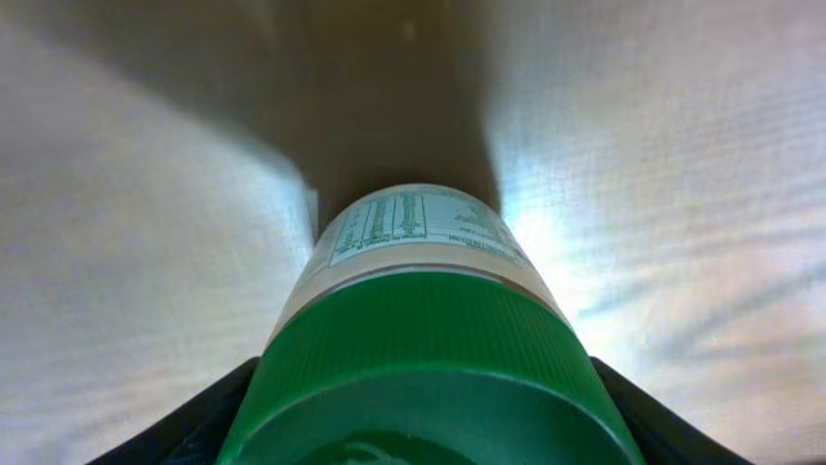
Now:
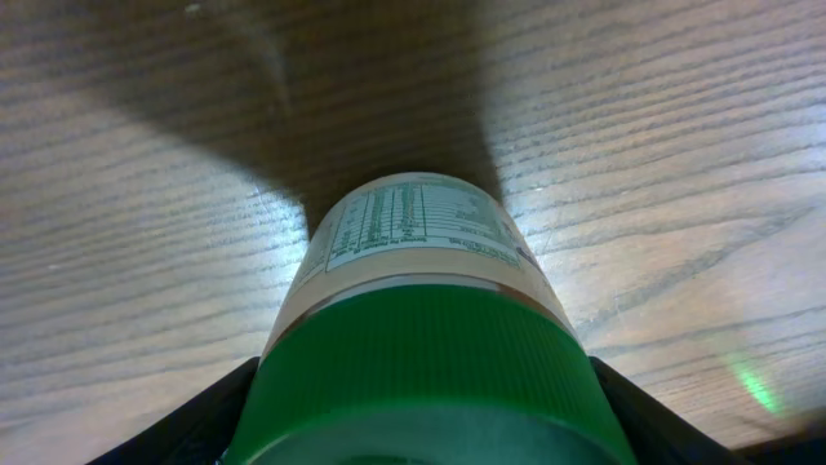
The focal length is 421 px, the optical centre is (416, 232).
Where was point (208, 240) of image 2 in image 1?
hidden
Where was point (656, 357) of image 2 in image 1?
[757, 362]
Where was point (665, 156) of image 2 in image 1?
[804, 169]
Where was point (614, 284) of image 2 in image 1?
[730, 290]
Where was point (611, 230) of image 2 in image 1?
[737, 238]
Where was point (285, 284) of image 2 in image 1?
hidden
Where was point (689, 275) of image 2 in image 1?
[805, 284]
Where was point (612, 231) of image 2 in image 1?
[738, 239]
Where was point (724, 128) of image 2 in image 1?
out of view
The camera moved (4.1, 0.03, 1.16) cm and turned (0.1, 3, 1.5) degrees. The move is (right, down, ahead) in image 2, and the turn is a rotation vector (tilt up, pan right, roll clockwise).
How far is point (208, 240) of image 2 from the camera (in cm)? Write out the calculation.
In image 1: hidden, so can't triangulate
Depth ≈ 12.5 cm
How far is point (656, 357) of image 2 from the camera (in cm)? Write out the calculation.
In image 1: (757, 362)
Lens distortion: small
Corrected for the turn = (757, 362) rotated by (-0.1, -3, -1.5) degrees = (725, 349)
Parallax in x = 725 - 656 = 69 px
Pixels from centre = 725 - 416 = 309 px
Depth = (focal length · move right - pixels from centre · move ahead) / parallax = (421 · 4.1 - 309 · 1.16) / 69 = (1726.1 - 358.44) / 69 = 1367.66 / 69 = 19.8 cm
